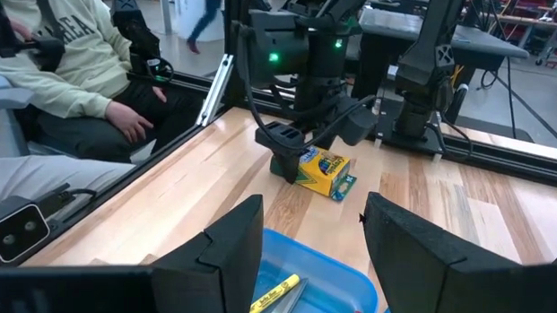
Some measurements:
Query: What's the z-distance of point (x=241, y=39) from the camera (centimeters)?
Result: 31.2 cm
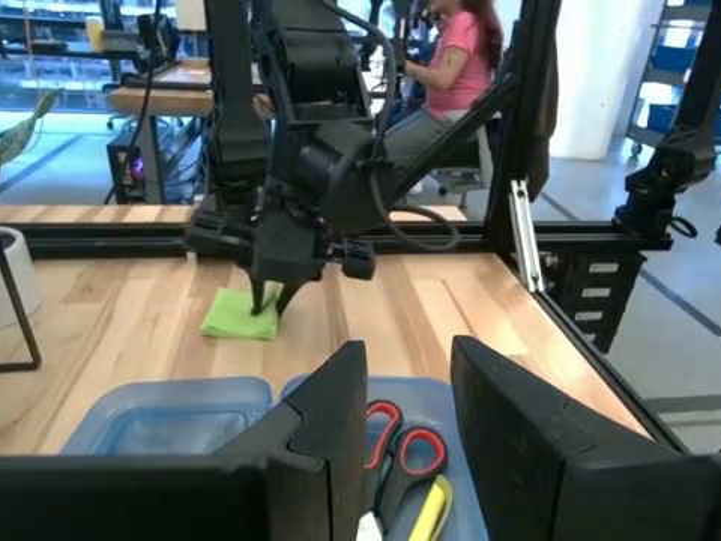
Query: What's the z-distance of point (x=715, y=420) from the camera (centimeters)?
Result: 161.9 cm
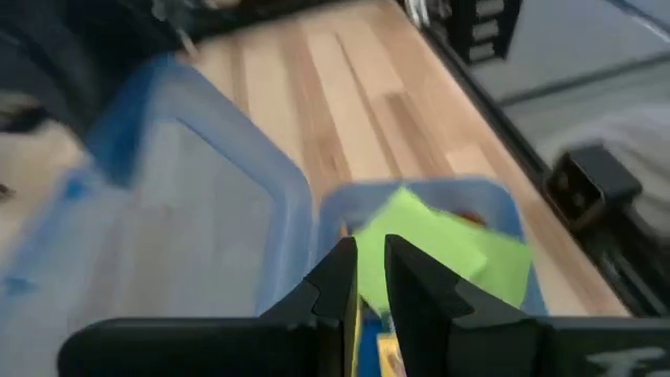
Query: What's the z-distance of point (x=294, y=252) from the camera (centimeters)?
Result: 26.0 cm
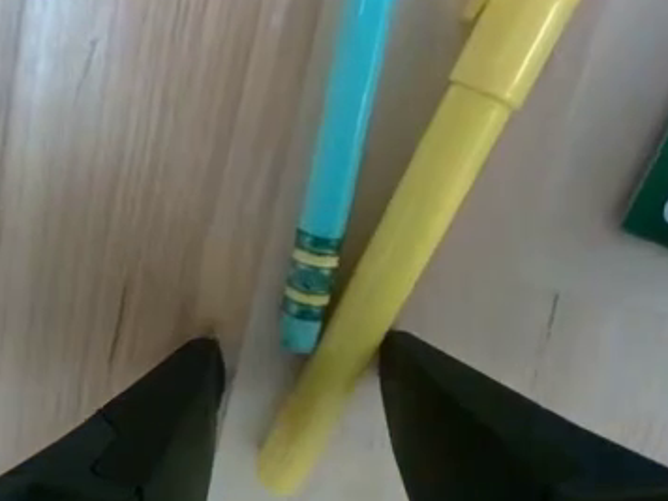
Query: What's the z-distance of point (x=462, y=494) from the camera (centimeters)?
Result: 7.8 cm
